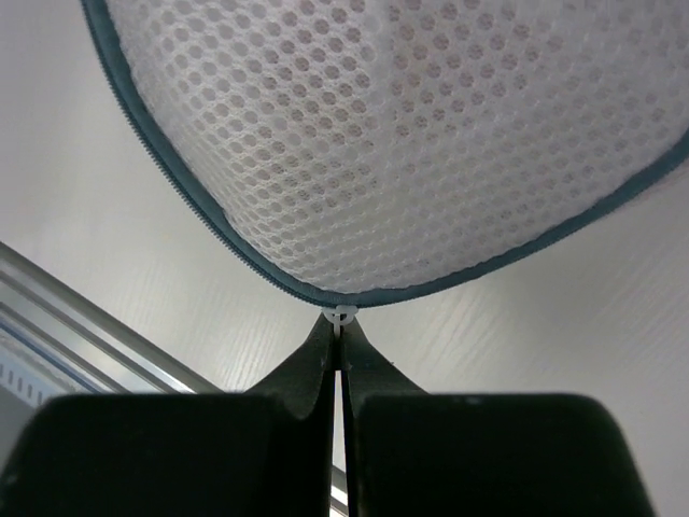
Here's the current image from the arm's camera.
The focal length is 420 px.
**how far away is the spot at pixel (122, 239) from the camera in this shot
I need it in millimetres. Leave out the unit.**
273

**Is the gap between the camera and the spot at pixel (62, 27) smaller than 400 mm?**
Yes.

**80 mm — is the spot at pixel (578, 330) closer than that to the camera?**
No.

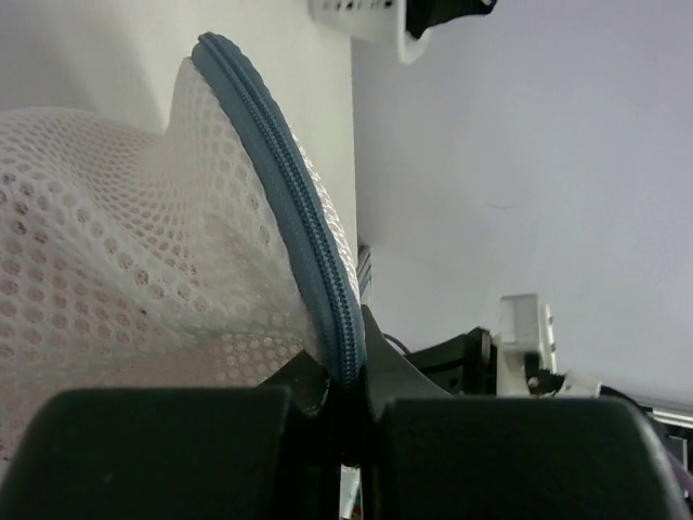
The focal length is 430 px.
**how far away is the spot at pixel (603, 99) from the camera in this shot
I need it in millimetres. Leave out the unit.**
594

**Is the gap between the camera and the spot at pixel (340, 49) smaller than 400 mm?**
No.

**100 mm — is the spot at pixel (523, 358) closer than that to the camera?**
No.

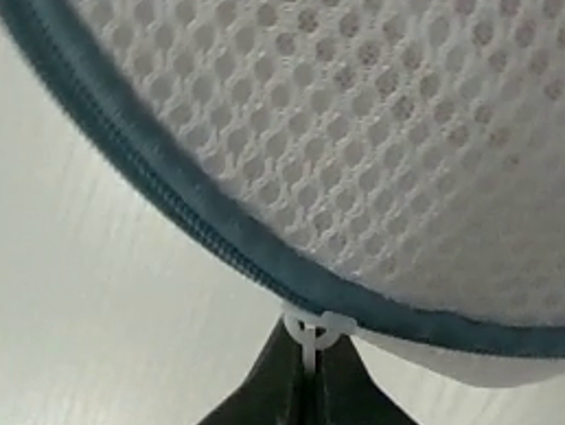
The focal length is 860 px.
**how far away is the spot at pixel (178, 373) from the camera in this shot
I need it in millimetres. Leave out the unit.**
254

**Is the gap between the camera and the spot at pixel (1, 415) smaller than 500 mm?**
Yes.

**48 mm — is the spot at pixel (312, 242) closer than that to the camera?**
No.

